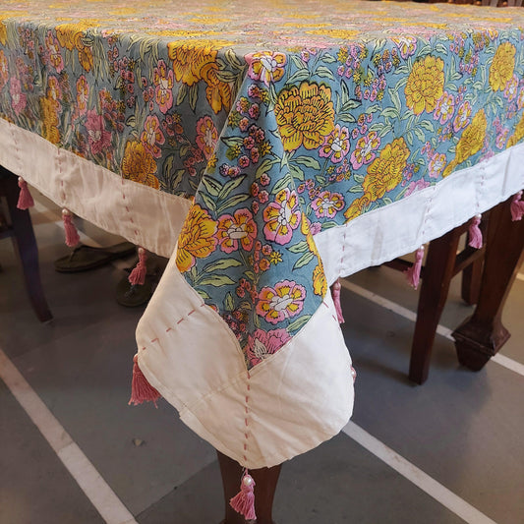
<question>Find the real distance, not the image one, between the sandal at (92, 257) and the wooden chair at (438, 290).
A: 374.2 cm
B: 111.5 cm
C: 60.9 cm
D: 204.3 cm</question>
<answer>B</answer>
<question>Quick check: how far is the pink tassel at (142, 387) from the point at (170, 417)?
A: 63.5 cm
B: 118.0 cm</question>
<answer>A</answer>
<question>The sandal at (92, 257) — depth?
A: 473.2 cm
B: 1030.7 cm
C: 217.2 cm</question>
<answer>C</answer>
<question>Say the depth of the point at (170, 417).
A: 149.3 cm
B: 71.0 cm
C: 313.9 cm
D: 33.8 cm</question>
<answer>A</answer>
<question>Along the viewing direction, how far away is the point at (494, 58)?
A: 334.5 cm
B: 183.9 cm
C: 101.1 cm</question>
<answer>C</answer>
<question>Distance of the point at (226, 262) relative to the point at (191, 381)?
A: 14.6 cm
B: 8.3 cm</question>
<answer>A</answer>
